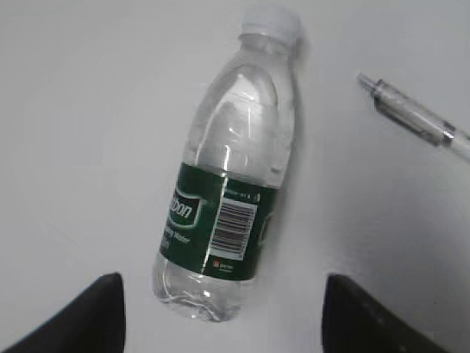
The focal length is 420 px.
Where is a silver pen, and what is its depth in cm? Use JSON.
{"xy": [391, 103], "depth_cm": 26.3}
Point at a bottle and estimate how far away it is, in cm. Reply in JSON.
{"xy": [239, 144], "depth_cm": 23.8}
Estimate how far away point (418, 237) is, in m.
0.259
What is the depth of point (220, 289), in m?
0.235
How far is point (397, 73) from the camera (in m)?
0.263
